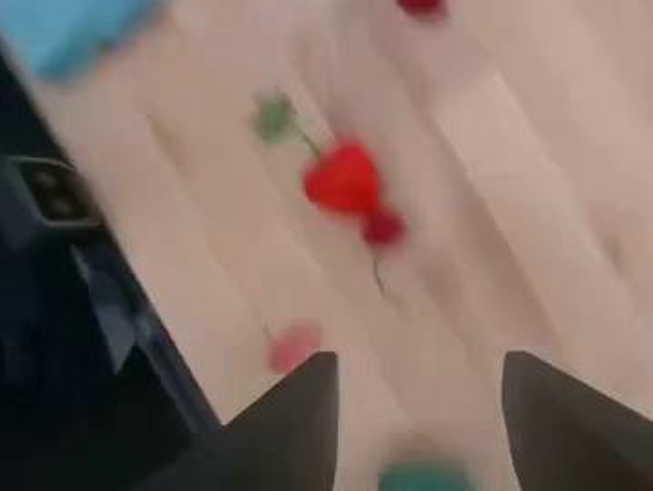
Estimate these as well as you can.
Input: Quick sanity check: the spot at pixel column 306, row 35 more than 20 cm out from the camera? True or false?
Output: True
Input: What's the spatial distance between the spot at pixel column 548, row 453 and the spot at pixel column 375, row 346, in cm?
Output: Approx. 25.5 cm
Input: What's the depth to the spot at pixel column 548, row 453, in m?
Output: Approx. 0.081 m
